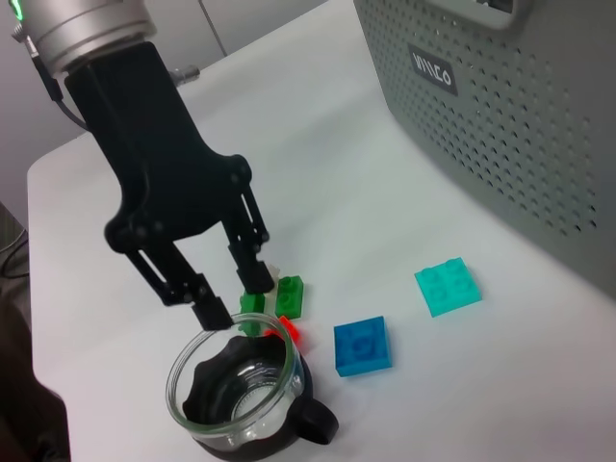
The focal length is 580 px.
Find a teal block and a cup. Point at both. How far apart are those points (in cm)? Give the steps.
Teal block: pixel (448, 286), depth ≈ 36.2 cm
Cup: pixel (241, 380), depth ≈ 36.2 cm
Difference across the image ≈ 14.1 cm
Depth difference = 36.2 − 36.2 = 0.0 cm
Straight-line distance = √(difference across the image² + depth difference²) = √(14.1² + 0.0²) = 14.1 cm
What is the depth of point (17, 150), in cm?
84.5
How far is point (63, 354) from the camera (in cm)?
45.7
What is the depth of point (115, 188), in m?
0.630
